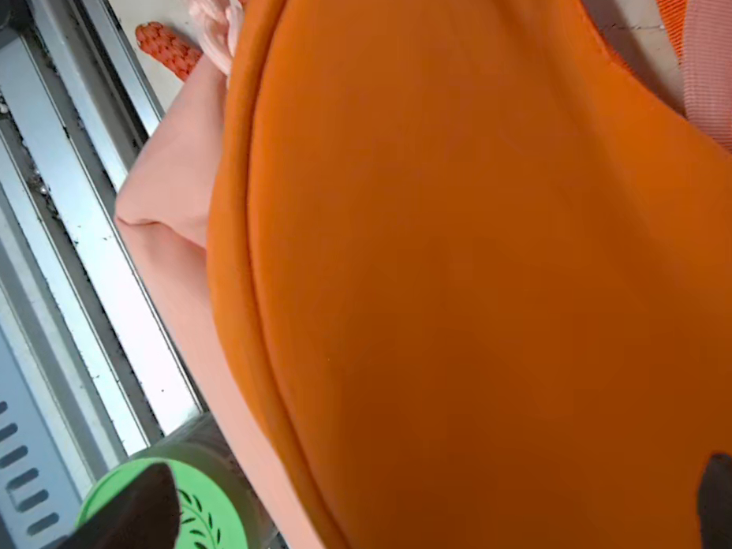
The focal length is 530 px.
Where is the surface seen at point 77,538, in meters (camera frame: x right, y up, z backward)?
(-0.042, -0.035, -0.089)

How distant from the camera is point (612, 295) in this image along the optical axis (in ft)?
0.49

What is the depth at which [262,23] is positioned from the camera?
0.11 metres

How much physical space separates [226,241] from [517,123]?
81 mm

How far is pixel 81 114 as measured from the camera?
0.26m

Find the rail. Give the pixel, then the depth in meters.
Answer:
(91, 240), 0.266 meters

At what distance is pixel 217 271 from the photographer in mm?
113

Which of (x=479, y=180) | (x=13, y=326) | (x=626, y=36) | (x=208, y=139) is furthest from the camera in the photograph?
(x=13, y=326)

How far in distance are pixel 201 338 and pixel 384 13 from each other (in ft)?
0.34

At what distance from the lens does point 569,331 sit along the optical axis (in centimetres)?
14.3

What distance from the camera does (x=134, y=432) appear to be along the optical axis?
27.3 cm

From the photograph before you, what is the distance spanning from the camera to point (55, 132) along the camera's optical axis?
0.862ft

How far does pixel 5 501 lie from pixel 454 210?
274 millimetres

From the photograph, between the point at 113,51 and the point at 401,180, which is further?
the point at 113,51

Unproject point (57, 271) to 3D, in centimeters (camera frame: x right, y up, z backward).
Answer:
(-14.3, 0.4, -27.1)

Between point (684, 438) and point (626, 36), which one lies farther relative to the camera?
point (626, 36)

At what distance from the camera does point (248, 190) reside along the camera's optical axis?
111 millimetres

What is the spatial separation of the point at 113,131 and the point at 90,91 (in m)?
0.02
